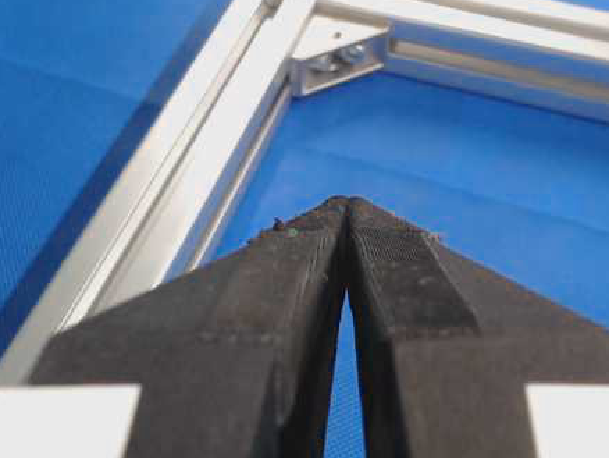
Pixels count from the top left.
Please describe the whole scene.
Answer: Two dark gripper fingers meet at their tips in the middle of the view, with white patches at the lower left and lower right edges. Beyond them, silver metal bars form a corner, joined by a bracket with screws. The surface behind everything is bright blue.
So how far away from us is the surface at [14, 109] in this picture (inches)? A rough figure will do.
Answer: 13 inches
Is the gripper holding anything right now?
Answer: No, nothing is visible between its fingers
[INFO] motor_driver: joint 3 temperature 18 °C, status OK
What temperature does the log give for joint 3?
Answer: 18 °C
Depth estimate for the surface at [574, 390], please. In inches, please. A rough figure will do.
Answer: 3 inches
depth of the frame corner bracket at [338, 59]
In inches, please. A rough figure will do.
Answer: 13 inches
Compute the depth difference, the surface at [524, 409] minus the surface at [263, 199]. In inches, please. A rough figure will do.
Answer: -9 inches
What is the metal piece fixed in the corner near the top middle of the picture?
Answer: A corner bracket
